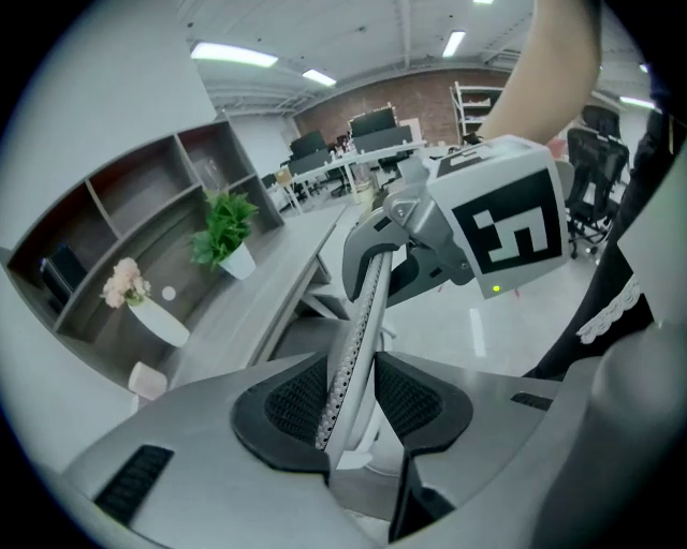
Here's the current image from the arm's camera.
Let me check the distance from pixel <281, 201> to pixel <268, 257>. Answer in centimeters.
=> 406.0
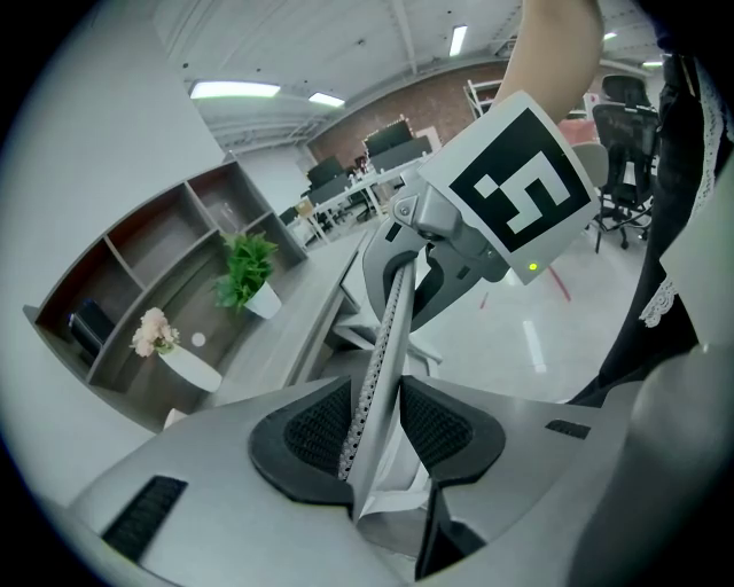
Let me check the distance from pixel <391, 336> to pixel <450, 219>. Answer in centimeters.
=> 8.2
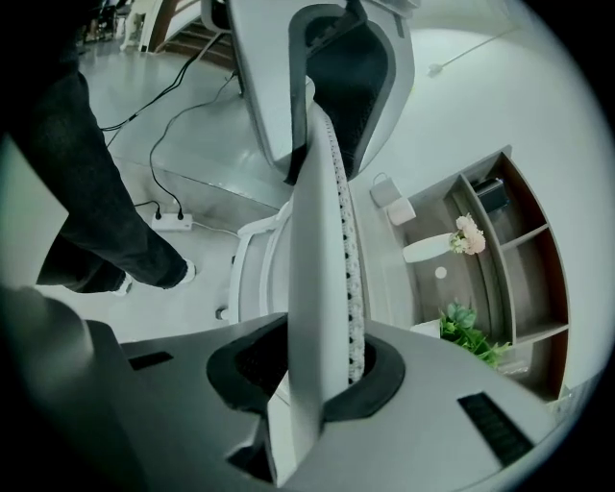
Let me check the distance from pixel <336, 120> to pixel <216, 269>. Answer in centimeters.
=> 84.9
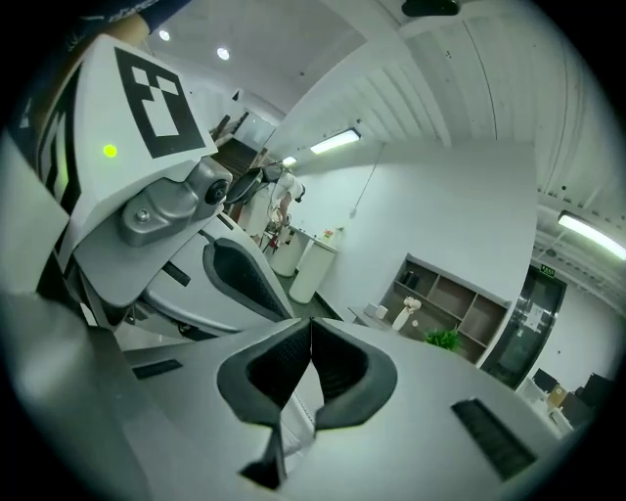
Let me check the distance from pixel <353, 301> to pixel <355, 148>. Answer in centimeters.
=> 268.5
